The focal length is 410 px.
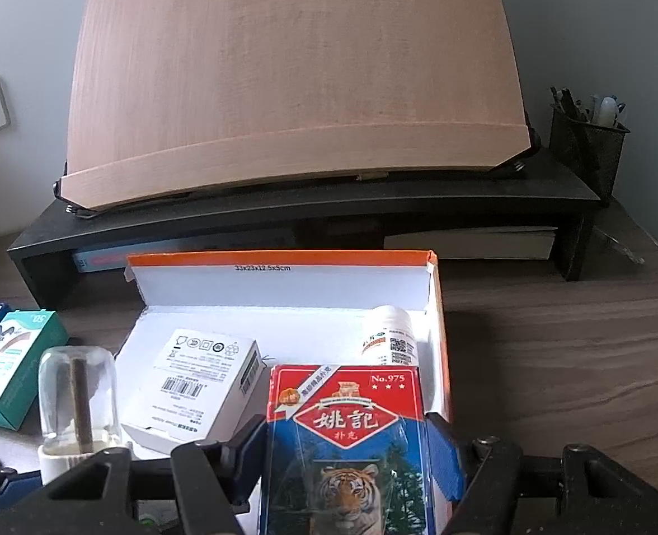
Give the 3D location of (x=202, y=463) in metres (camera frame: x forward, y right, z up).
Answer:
(0.082, -0.028, -0.042)

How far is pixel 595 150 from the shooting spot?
1.213ft

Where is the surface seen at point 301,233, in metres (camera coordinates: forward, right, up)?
(0.312, -0.020, 0.025)

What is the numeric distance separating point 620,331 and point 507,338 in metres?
0.096

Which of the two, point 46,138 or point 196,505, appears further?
point 46,138

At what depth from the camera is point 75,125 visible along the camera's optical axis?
1.038 feet

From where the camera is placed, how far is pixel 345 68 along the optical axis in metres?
0.299

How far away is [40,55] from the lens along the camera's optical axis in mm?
387

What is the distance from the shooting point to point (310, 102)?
0.302m

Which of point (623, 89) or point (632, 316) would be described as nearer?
point (632, 316)

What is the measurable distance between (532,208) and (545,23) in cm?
28.1

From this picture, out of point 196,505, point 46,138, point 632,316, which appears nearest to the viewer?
point 196,505

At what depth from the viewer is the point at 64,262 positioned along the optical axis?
1.182ft

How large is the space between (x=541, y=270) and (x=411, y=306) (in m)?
0.129

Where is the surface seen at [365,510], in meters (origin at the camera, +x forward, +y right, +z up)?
(0.104, 0.010, -0.068)

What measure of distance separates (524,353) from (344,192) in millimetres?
162

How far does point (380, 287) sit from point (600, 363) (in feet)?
0.533

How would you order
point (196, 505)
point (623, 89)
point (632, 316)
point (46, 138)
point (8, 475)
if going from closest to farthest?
point (196, 505) < point (8, 475) < point (632, 316) < point (623, 89) < point (46, 138)

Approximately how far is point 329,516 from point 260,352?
17.2 centimetres

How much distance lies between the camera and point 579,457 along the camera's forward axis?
0.073 m

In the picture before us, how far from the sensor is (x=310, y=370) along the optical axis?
0.146m

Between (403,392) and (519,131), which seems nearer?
(403,392)

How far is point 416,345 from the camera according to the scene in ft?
0.748
